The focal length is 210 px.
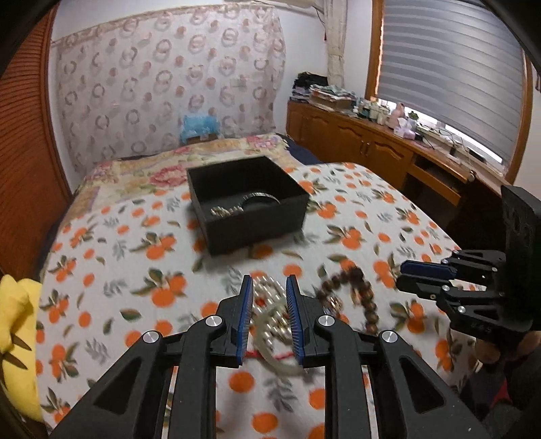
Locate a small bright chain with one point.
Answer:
(224, 210)

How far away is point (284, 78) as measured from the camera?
1804 millimetres

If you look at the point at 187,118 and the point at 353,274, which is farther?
the point at 187,118

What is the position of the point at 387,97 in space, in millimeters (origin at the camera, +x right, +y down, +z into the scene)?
(1081, -1228, 1405)

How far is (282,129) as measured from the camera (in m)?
2.197

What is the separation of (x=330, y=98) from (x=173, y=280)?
1.840m

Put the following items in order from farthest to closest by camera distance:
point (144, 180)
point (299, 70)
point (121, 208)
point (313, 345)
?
point (299, 70) → point (144, 180) → point (121, 208) → point (313, 345)

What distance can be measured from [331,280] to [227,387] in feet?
0.486

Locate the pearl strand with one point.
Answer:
[270, 304]

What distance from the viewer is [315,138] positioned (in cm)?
183.2

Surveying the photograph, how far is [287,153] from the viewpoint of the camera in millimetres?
1277

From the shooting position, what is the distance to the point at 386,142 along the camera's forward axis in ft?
3.872

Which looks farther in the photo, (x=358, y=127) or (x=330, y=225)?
(x=358, y=127)

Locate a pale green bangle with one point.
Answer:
[270, 358]

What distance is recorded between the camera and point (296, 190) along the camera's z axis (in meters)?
0.266

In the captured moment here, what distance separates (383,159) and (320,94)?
864 mm

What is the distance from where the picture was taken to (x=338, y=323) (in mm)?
74

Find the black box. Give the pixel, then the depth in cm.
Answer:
(256,220), 22.7 cm

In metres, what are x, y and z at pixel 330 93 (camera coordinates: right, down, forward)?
(0.517, -1.170, 1.444)

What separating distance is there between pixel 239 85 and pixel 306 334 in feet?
7.206

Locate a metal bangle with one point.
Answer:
(262,198)

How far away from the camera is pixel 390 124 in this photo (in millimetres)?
1285
